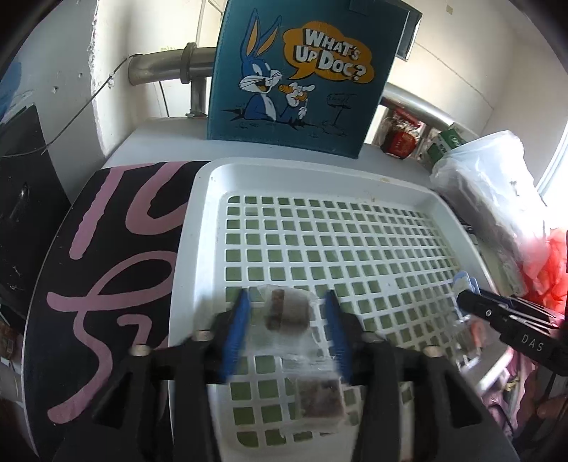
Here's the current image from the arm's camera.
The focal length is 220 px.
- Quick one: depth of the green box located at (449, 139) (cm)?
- 34.6 cm
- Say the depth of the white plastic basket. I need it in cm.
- 19.6 cm
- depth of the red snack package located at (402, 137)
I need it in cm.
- 36.8 cm
